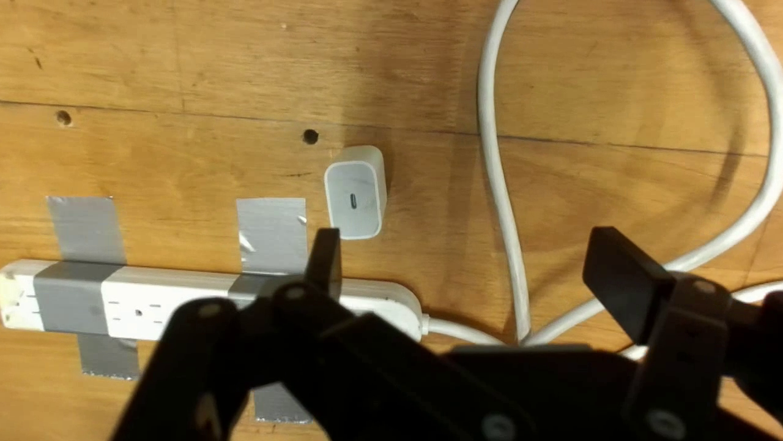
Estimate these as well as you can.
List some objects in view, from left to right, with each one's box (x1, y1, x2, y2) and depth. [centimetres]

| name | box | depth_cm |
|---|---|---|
| white power strip | [0, 260, 423, 341] | 29.8 |
| gray duct tape strip | [34, 197, 139, 380] | 31.0 |
| gray duct tape strip | [229, 198, 313, 423] | 30.0 |
| white usb-c charger | [324, 146, 387, 240] | 22.3 |
| white power cable | [421, 314, 504, 345] | 30.3 |
| white power cable | [477, 0, 531, 342] | 25.3 |

